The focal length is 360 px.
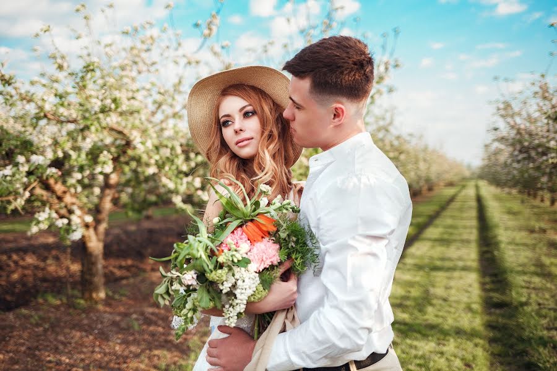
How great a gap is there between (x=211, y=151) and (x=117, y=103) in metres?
3.32

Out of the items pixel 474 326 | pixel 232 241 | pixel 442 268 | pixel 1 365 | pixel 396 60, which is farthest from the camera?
pixel 442 268

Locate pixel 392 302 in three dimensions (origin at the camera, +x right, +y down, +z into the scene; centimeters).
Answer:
(231, 238, 738)

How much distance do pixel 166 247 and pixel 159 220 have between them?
4.61 m

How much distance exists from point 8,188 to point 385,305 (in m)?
4.93

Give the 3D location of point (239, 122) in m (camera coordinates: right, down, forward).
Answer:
(-0.26, -0.42, 2.43)

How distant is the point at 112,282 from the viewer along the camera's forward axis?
30.5 ft

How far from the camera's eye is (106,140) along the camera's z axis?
5.55 metres

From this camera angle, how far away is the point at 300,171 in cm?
562

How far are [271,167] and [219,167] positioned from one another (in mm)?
390

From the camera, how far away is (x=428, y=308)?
23.1ft

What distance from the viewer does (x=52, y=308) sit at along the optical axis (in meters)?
6.98

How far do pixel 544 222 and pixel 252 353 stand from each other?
17062 mm

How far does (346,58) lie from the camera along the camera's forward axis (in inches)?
62.4

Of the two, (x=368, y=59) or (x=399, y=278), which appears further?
(x=399, y=278)

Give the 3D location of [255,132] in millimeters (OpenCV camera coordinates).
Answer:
(-156, -355, 2434)

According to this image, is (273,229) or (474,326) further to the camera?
(474,326)

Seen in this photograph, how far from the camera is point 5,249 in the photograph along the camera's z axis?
384 inches

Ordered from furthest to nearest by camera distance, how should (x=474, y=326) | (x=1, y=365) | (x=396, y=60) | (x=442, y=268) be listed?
(x=442, y=268) → (x=396, y=60) → (x=474, y=326) → (x=1, y=365)

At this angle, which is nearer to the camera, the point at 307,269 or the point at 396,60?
the point at 307,269

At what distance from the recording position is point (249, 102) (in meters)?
2.47

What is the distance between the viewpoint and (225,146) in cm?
262

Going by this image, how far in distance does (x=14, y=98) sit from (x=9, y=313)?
13.5 ft
